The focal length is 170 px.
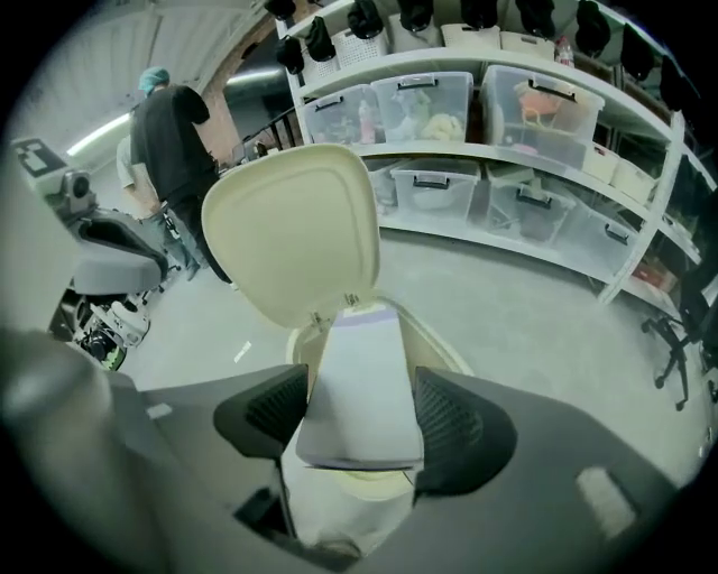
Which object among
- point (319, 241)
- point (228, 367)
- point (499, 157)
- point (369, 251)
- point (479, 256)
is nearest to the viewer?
point (319, 241)

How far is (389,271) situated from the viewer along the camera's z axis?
3.145 ft

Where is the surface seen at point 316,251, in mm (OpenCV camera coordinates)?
(-56, -42, 204)

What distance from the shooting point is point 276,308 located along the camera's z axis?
0.717 feet

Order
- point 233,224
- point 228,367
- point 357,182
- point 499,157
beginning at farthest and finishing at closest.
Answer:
point 228,367 → point 499,157 → point 357,182 → point 233,224

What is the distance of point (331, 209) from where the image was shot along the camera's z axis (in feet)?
0.583

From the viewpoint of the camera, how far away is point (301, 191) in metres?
0.150

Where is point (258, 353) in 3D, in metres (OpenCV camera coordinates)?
(-0.500, 0.329, 0.710)

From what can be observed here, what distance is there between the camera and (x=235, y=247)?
14.7cm

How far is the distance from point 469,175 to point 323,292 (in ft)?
2.561

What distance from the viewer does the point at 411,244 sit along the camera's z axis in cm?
109.3

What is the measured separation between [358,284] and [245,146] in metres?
2.522

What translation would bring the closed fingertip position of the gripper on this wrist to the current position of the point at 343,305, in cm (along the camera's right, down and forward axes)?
(-2.4, -2.0, 17.4)

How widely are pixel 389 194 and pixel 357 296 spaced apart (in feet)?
3.148

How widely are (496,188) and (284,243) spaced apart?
893 mm

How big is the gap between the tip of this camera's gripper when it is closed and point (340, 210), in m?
0.161

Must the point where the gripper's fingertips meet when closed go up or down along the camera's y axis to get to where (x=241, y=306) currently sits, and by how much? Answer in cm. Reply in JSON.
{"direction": "down", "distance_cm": 8.3}

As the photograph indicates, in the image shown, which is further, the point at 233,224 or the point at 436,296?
the point at 436,296

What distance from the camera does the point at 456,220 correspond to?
78.1 centimetres

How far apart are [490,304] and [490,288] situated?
0.104 metres

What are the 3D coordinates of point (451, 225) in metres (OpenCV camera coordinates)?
(0.476, -0.319, 0.816)

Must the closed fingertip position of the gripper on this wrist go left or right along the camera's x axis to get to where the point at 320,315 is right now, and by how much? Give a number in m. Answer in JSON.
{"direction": "left", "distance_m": 0.061}

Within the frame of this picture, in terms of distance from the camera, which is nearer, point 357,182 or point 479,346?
point 357,182

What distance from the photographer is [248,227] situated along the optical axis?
144 mm

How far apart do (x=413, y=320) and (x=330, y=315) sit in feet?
0.435

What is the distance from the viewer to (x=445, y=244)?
102.8 cm

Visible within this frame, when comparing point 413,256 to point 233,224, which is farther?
point 413,256
